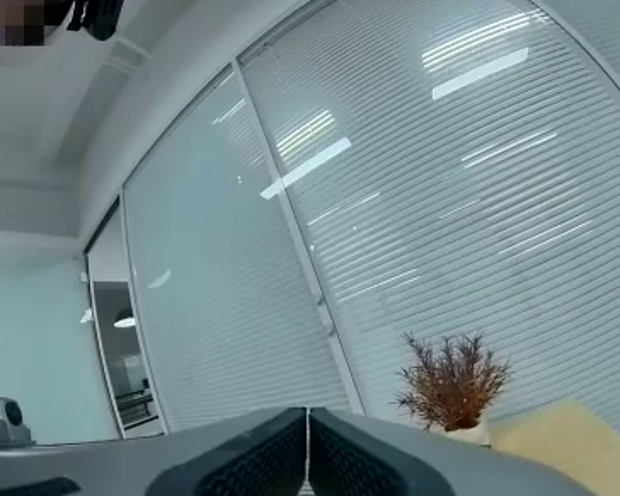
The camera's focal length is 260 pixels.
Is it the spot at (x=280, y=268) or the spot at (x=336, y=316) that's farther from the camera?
the spot at (x=280, y=268)

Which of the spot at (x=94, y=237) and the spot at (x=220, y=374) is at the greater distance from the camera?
the spot at (x=94, y=237)

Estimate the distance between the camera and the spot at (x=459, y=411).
around 15.2 in

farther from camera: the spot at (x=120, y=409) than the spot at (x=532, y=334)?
yes

